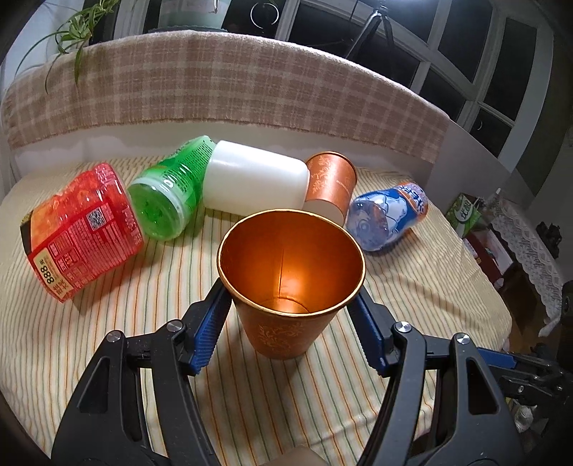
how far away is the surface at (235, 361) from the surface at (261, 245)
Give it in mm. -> 86 mm.
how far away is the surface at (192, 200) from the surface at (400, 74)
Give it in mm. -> 1482 mm.
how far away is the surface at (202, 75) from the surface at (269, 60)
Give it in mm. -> 91 mm.
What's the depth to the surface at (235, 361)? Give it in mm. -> 132 mm.
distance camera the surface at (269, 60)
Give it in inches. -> 9.2 in.
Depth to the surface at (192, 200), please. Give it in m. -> 0.182 m.
